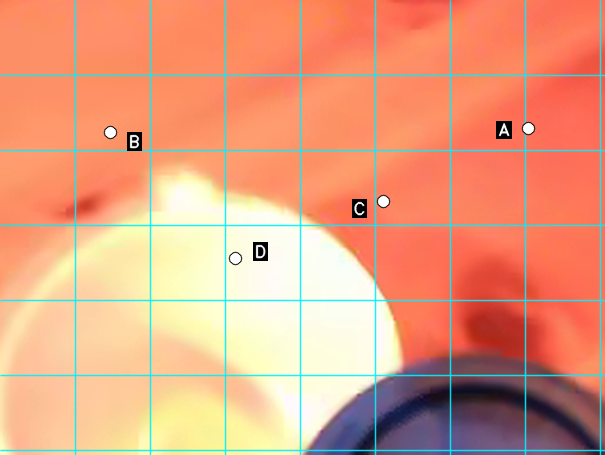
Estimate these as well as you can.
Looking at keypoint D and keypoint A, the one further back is keypoint A.
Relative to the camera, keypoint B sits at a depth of 36.4 cm.
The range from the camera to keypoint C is 34.3 cm.
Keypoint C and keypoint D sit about 10.5 cm from each other.
